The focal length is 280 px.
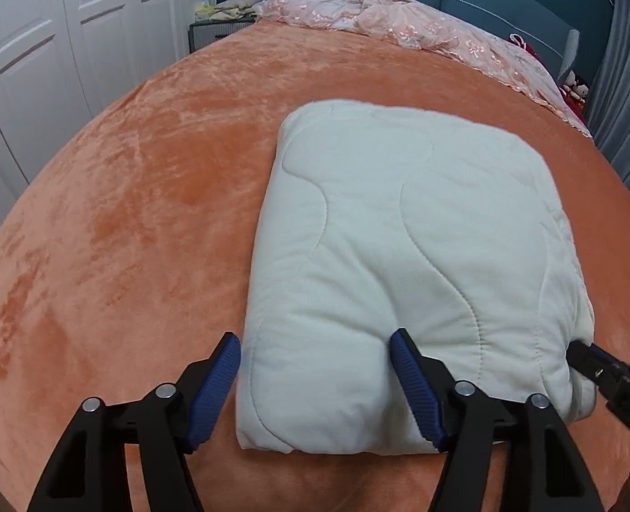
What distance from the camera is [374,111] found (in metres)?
0.215

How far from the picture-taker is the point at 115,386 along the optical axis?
0.454 ft

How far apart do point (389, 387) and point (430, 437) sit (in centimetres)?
4.0

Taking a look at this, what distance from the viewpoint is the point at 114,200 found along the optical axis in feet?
0.761

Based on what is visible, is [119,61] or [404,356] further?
[119,61]

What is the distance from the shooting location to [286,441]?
0.092 meters

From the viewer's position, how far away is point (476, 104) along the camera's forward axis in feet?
1.717

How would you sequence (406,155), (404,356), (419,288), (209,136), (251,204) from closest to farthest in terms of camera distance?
1. (404,356)
2. (419,288)
3. (406,155)
4. (251,204)
5. (209,136)

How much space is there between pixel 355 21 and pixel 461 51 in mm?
471

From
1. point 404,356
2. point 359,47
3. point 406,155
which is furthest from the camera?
point 359,47

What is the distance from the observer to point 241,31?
2.460 feet

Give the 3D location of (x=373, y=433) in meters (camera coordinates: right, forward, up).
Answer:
(0.024, 0.098, -0.074)

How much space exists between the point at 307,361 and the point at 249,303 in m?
0.039

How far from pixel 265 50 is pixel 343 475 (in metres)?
0.810

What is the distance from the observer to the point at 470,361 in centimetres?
10.6

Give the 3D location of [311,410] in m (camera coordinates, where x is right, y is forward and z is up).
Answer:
(-0.001, 0.095, -0.059)

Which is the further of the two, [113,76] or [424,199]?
[113,76]

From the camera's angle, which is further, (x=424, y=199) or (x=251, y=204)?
(x=251, y=204)

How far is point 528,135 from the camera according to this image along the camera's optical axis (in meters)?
0.484

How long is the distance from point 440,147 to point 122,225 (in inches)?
10.85

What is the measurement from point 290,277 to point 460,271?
79mm

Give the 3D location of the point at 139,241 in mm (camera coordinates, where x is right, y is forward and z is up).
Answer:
(-151, 208, 13)

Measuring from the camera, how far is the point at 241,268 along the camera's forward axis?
0.681ft
